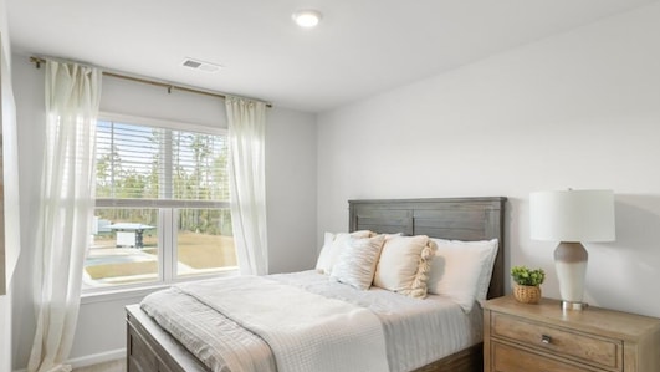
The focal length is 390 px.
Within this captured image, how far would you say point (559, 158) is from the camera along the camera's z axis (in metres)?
2.67

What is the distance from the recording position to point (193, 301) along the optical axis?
2.42 meters

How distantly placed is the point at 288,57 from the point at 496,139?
5.66 ft

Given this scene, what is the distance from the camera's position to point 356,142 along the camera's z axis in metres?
4.25

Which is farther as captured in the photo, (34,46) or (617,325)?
(34,46)

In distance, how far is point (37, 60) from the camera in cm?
297

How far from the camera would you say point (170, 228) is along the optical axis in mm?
3697

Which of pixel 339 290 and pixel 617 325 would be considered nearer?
pixel 617 325

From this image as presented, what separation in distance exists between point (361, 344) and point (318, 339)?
0.87 feet

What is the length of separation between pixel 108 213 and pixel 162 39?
1.64 m

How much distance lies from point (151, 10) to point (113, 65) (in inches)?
45.1

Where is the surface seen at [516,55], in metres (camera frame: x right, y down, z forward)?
(1.36, -0.95, 2.92)

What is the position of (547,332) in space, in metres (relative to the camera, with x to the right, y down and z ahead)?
(1.21, 0.82, 2.16)

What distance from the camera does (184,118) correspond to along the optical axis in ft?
12.4

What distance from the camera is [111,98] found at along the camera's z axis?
133 inches

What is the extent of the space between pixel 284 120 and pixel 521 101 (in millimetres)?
2510

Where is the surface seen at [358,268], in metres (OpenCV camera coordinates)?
(0.21, 0.63, 2.95)

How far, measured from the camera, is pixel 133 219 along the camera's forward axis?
3.51 metres

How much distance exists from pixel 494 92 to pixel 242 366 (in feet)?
8.63

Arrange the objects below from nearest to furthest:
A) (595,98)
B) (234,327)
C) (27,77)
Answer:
1. (234,327)
2. (595,98)
3. (27,77)

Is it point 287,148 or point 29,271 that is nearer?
point 29,271

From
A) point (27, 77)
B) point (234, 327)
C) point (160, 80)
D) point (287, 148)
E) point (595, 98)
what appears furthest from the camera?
point (287, 148)

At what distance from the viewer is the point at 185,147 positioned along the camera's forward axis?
12.5ft
